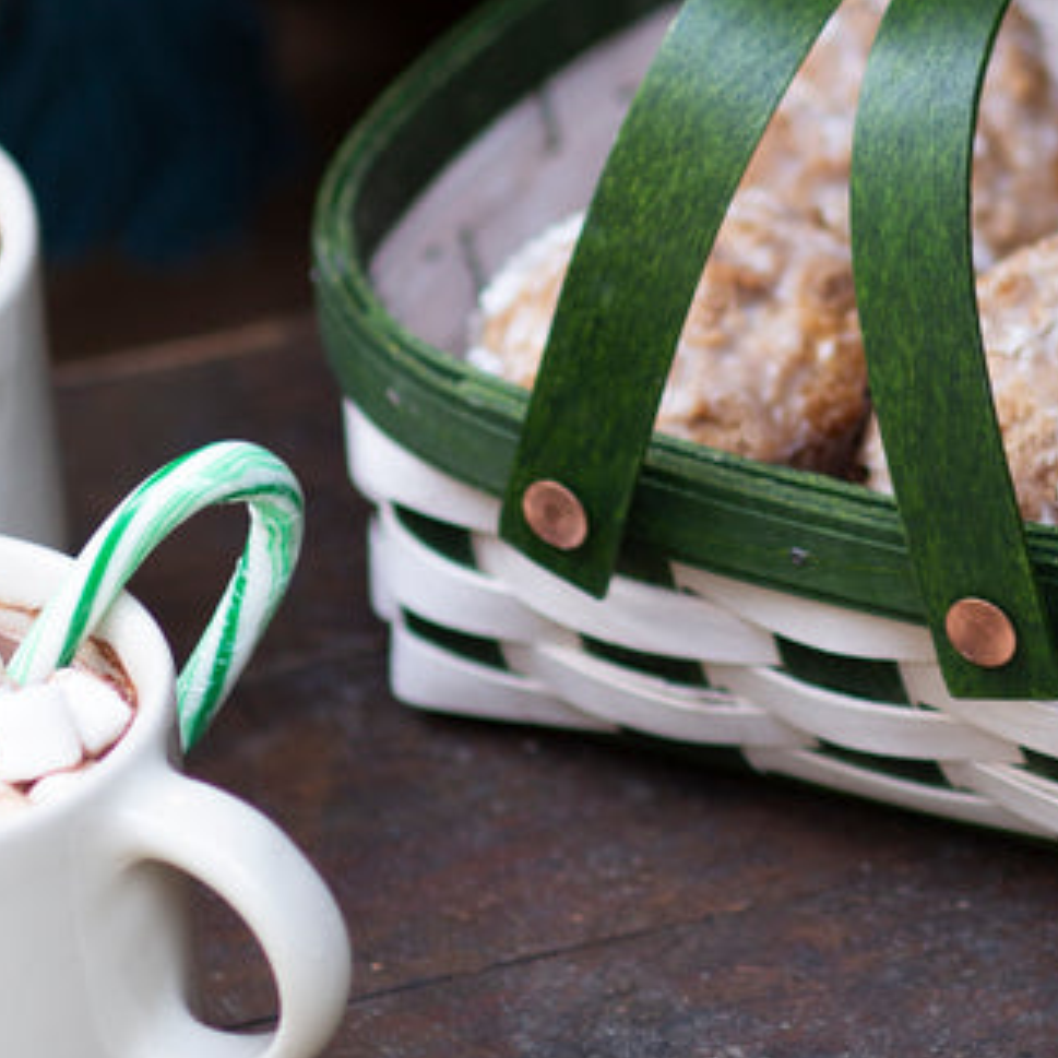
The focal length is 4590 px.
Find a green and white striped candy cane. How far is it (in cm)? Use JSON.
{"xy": [145, 535], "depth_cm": 66.1}
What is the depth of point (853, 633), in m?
0.719
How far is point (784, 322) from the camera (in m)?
0.760
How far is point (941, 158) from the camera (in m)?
0.687
